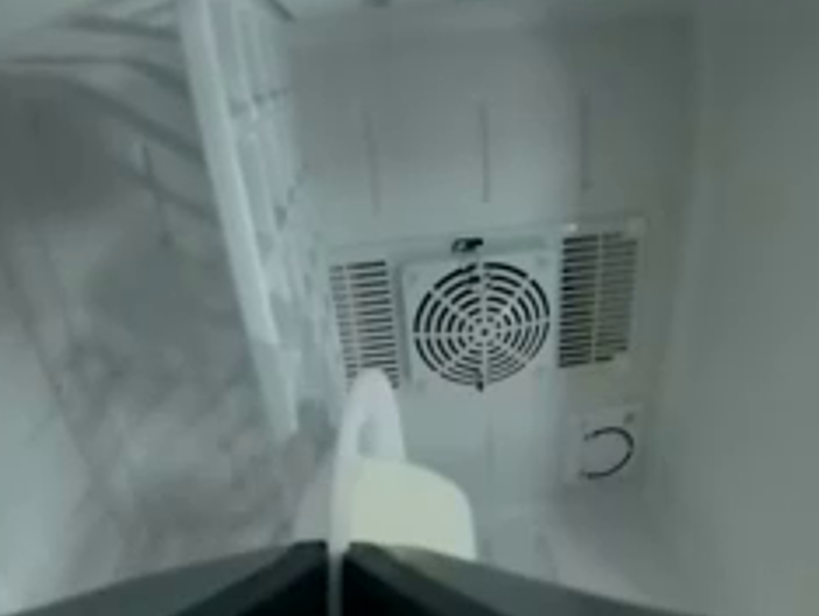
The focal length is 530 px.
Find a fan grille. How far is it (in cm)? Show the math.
Position in the image: (488, 320)
Endpoints: (414, 325), (551, 325)
Span in the image = 551 - 414 = 137 px
Real span ≈ 8.1 cm
Distance from the camera = focal length · real span / span in the image = 530 · 8.1 / 137 = 31.3 cm
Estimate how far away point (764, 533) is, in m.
0.223
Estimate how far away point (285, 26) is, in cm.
23.6
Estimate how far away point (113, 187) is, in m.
0.273
